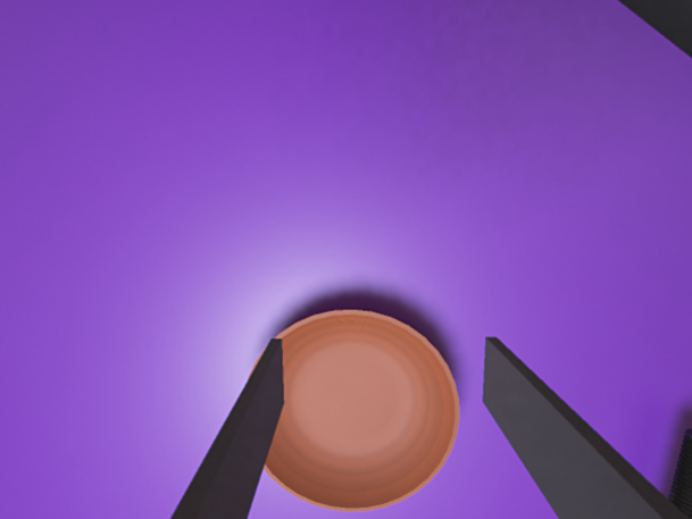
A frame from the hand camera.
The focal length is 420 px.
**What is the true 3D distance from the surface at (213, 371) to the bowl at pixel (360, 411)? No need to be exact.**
11 centimetres

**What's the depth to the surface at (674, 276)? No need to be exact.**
28 centimetres

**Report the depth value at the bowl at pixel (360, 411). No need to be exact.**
30 centimetres

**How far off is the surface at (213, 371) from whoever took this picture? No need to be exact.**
31 centimetres

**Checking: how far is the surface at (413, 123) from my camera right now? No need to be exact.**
27 centimetres

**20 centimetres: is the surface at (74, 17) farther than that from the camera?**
yes

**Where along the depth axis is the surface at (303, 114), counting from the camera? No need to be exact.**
28 centimetres

